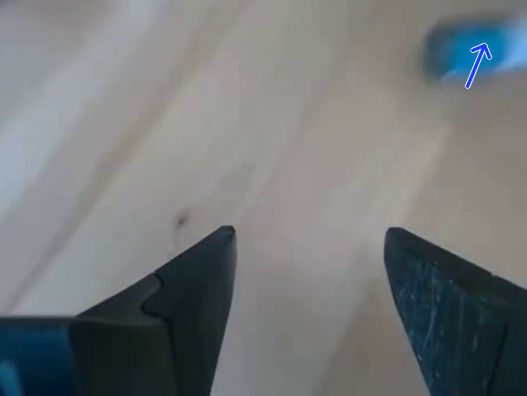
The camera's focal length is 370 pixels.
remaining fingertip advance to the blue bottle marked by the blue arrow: 4.2 cm
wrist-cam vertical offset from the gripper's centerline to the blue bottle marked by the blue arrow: up 5.9 cm
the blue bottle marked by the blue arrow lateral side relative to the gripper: right
